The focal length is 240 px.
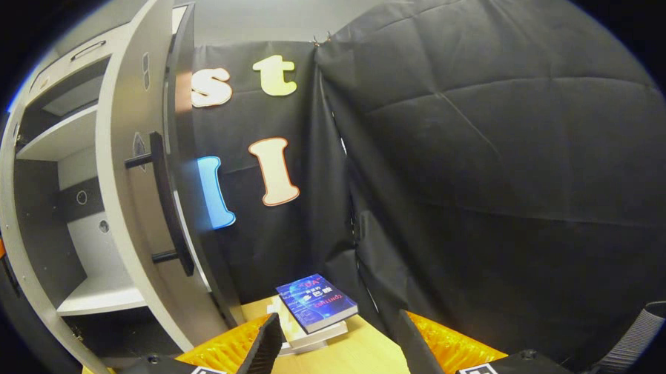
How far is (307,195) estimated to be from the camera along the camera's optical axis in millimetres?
1091

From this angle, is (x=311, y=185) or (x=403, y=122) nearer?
(x=403, y=122)

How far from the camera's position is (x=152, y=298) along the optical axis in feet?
0.434

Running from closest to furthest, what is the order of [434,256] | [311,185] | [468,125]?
[468,125] → [434,256] → [311,185]

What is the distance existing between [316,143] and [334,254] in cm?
60.5

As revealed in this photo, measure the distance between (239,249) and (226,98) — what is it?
0.722 m

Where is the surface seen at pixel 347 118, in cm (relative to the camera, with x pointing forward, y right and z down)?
(100.7, 6.2, -34.4)

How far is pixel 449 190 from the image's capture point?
0.639 m

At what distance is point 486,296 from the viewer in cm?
55.8

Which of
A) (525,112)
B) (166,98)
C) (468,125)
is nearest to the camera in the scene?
(166,98)

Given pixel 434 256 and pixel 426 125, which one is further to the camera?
pixel 434 256

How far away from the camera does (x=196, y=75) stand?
2.540ft

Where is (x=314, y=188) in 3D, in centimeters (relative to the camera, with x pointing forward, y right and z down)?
(109.4, -8.8, 0.7)

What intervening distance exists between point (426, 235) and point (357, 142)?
1.658 ft

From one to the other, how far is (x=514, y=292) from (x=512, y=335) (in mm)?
200

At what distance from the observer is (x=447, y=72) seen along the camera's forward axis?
0.543 metres

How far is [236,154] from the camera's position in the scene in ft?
2.912

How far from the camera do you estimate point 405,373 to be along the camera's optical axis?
1.274 ft

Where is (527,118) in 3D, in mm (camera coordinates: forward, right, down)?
(389, 443, -204)

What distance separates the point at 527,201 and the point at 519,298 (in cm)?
33.3

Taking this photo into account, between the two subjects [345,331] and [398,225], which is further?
[398,225]

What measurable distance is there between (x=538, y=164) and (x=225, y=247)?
1049 millimetres

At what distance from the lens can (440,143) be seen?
62.5 centimetres
